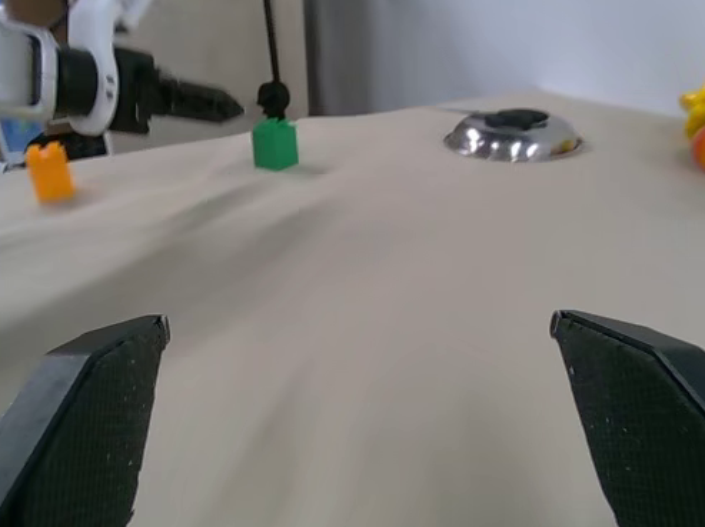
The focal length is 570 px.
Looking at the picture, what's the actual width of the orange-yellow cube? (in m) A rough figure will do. approximately 0.03 m
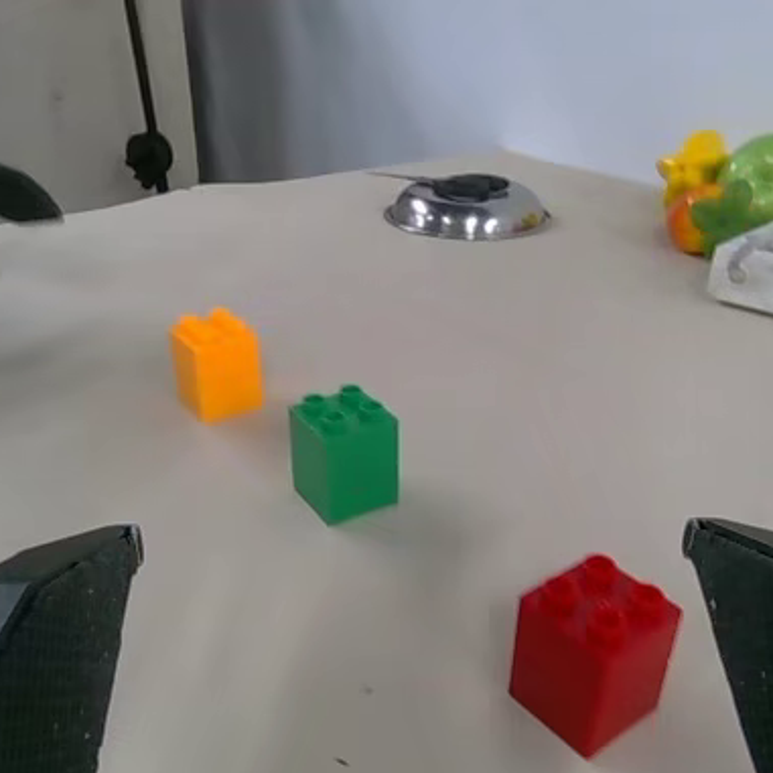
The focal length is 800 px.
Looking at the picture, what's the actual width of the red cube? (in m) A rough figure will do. approximately 0.05 m
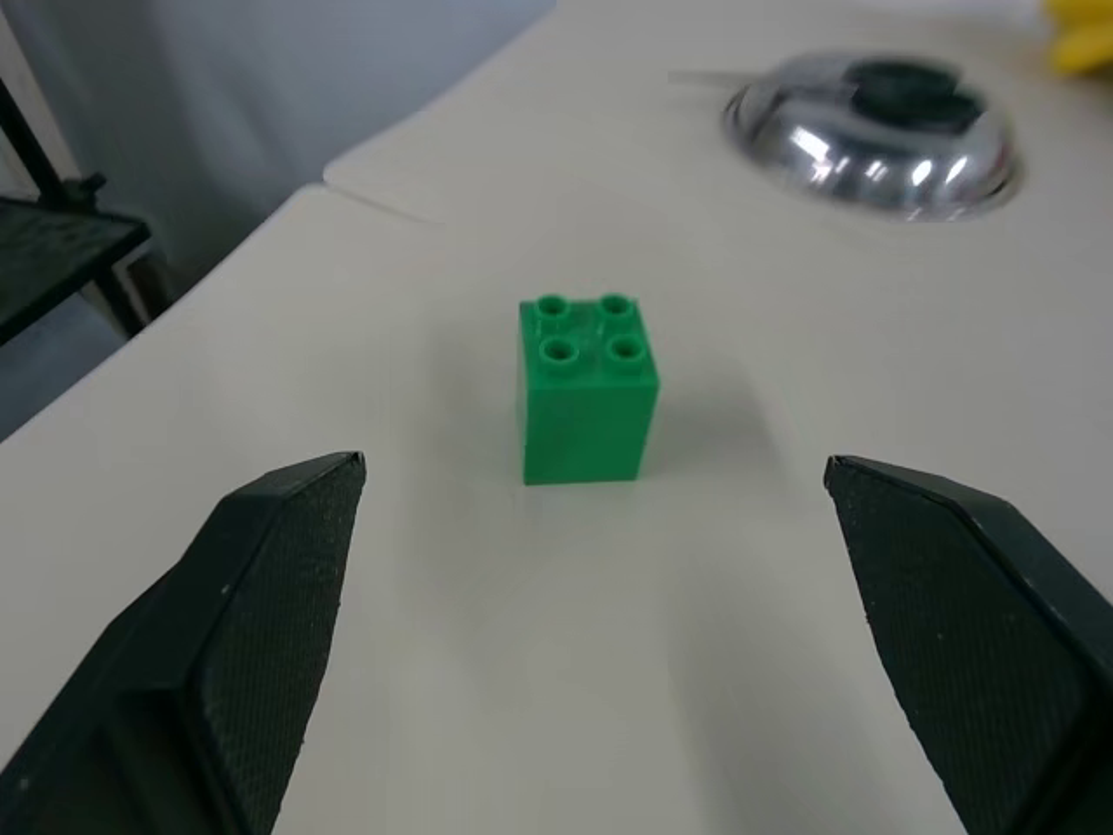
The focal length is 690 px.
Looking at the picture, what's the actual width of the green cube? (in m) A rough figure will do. approximately 0.03 m
